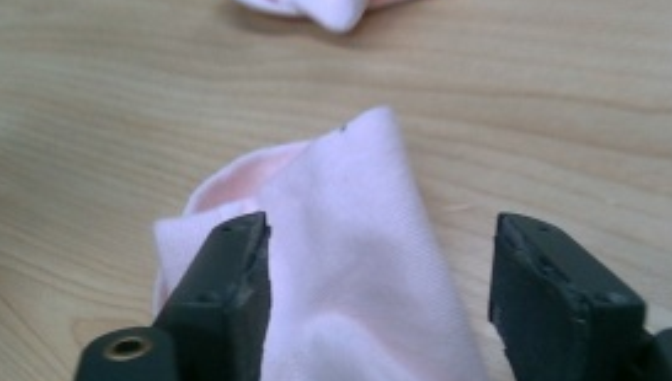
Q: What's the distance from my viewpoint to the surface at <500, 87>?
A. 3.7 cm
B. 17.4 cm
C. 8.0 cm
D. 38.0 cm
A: B. 17.4 cm
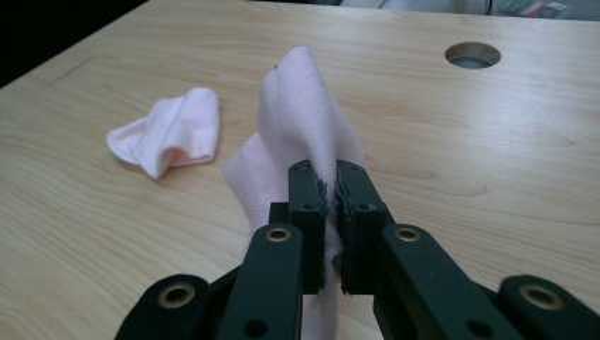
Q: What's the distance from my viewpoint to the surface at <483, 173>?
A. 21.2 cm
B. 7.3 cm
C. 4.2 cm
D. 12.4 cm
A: A. 21.2 cm
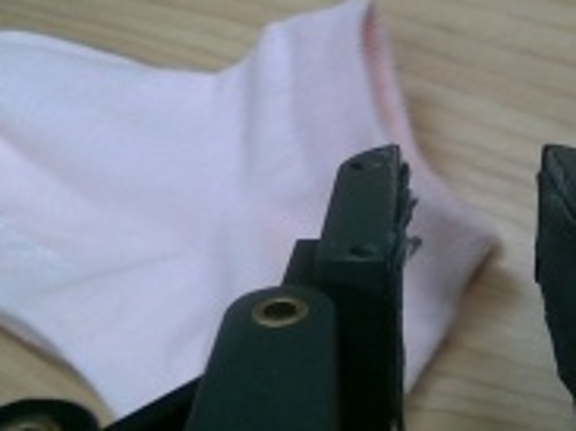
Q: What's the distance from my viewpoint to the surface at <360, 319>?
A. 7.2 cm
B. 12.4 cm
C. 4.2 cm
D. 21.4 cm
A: A. 7.2 cm
